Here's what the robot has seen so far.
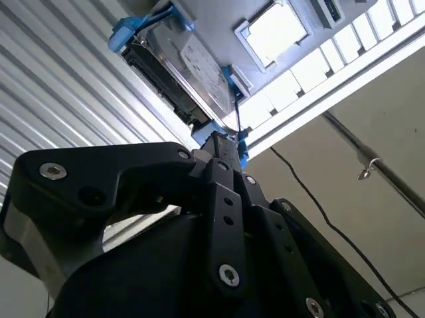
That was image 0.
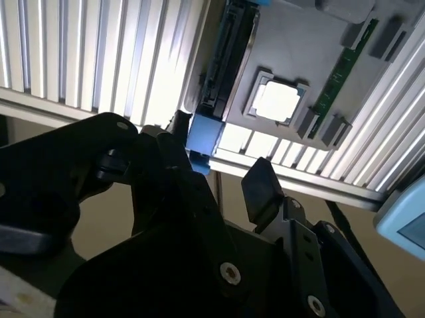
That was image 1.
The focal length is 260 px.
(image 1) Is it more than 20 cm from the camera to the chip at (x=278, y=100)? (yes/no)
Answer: Yes.
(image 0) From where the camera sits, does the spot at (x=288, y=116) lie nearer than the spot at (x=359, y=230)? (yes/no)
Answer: Yes.
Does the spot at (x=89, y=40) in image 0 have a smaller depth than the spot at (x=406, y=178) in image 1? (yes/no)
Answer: Yes.
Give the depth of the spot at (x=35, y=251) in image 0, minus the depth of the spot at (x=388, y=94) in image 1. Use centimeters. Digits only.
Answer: -24.7
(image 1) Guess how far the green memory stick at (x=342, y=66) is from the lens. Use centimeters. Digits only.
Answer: 28.6
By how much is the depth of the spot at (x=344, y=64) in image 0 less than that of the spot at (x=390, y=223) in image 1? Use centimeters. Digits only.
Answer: 6.6
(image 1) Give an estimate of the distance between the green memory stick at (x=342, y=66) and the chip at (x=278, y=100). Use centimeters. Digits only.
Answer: 7.7
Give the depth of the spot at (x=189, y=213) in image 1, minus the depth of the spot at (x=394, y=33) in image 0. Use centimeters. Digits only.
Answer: -21.3
